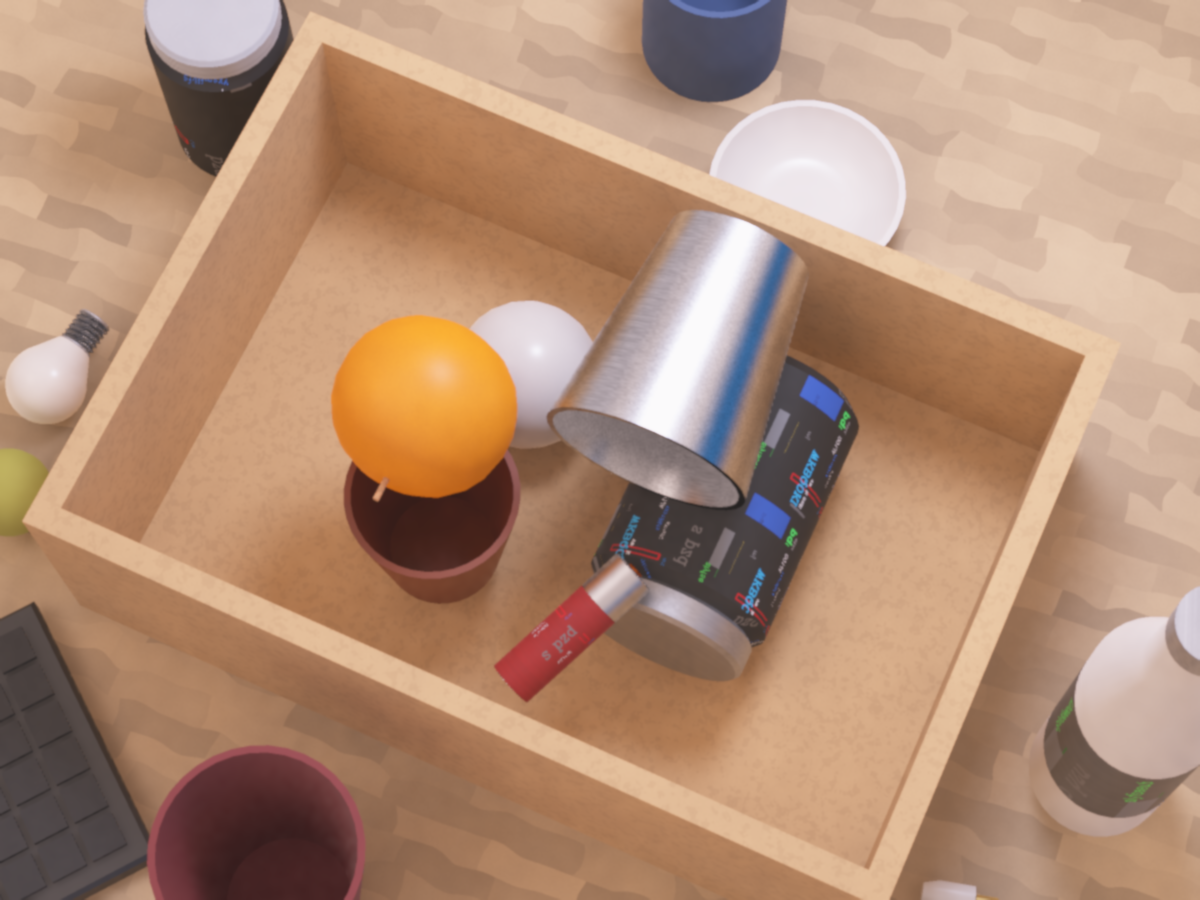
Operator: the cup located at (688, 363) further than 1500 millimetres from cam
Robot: Nope
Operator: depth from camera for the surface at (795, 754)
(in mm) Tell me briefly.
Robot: Roughly 1104 millimetres.
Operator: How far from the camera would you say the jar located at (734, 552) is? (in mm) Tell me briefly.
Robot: Depth: 1053 millimetres.
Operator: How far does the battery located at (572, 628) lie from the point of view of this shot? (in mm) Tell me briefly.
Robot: About 1032 millimetres.
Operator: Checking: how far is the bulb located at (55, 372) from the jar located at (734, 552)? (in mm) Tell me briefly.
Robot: Roughly 324 millimetres in a straight line.
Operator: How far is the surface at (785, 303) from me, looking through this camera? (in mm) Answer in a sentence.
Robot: I'd estimate 1022 millimetres.
